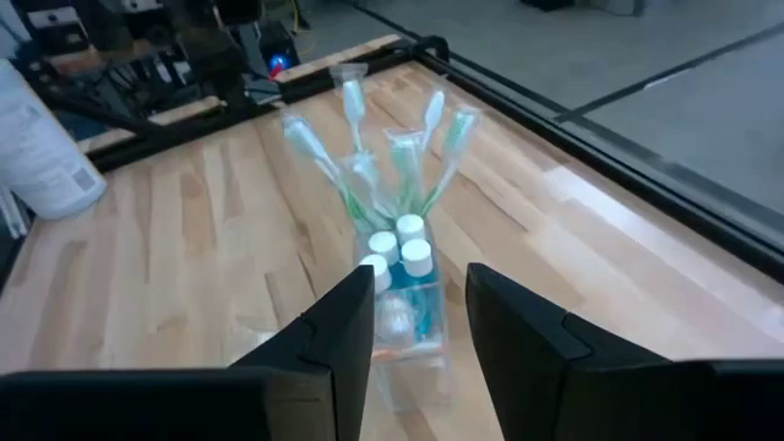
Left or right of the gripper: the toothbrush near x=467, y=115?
right

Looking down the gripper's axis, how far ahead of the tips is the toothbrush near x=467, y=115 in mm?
about 199 mm

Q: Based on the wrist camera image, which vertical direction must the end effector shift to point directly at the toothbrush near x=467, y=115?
up

